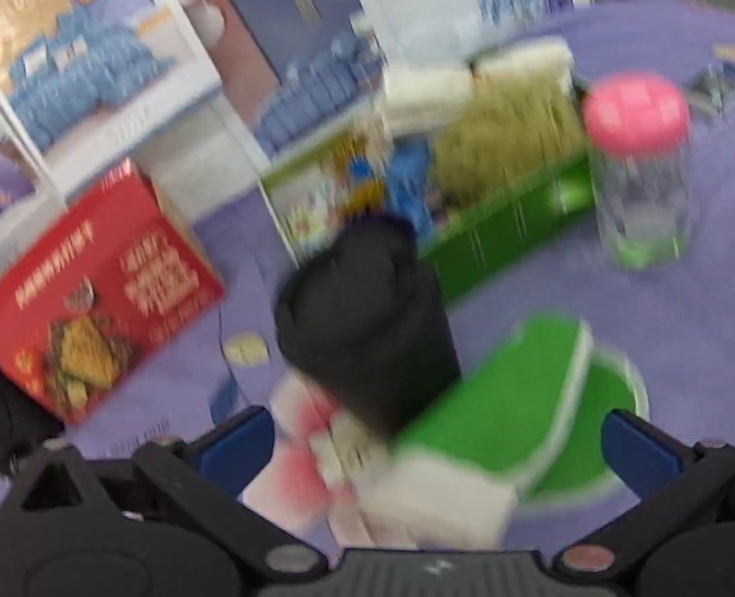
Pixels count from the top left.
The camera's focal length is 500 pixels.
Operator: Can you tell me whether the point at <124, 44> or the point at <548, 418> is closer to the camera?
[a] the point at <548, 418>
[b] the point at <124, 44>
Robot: a
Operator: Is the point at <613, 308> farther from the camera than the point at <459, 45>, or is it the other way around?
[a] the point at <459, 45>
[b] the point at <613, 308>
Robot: a
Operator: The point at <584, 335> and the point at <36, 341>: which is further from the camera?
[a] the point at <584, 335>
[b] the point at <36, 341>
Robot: b
